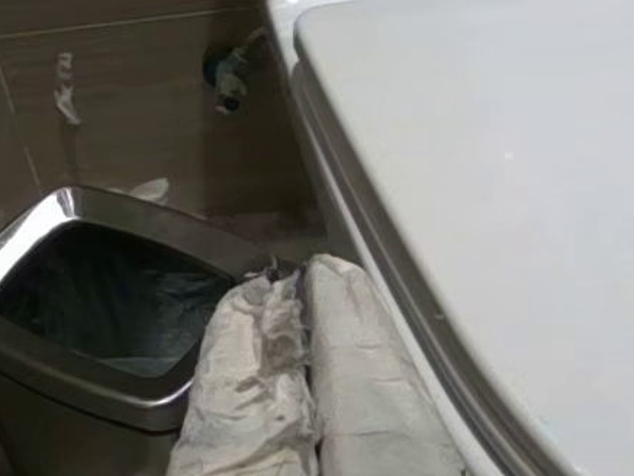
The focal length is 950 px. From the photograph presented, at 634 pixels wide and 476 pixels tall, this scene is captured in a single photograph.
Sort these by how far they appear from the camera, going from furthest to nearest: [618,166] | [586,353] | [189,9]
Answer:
[189,9]
[618,166]
[586,353]

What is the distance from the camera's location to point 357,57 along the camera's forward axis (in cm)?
60.6

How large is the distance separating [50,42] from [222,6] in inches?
7.48

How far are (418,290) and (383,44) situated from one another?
196 millimetres

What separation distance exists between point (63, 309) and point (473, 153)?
39.5 cm

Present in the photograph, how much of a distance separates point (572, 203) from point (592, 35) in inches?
5.71

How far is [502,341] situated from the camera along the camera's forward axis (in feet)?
1.439

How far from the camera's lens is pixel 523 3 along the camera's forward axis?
61.7cm

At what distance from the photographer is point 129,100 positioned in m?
1.057

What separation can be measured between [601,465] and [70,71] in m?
0.796

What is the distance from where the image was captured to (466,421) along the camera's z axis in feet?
1.456

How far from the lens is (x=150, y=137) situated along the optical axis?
3.578ft

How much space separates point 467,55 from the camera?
591 millimetres

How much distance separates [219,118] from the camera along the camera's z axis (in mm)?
1077

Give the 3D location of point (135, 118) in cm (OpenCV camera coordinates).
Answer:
(-20.9, -13.5, 107.2)

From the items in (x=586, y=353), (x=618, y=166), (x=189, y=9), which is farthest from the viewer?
(x=189, y=9)

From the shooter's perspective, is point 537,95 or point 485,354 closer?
point 485,354

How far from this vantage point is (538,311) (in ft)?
1.475

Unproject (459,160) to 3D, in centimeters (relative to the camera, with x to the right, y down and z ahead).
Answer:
(7.5, -4.0, 53.0)

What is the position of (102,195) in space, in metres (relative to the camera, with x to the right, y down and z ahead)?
(-0.179, -0.035, 0.767)

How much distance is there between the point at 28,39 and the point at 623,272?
736 millimetres

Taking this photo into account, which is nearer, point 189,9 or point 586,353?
point 586,353
